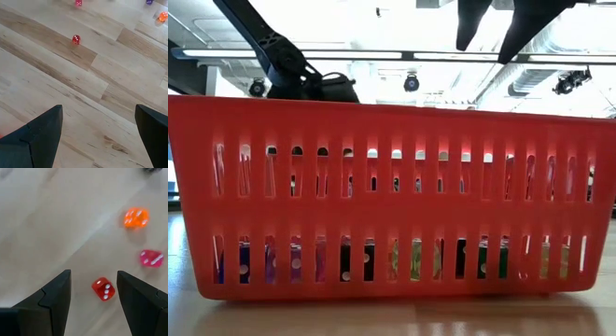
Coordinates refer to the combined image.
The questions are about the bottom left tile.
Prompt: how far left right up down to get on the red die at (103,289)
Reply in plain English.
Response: The offset is 0.008 metres to the right and 0.013 metres down.

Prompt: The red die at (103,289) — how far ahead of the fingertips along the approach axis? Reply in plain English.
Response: 0.008 metres more.

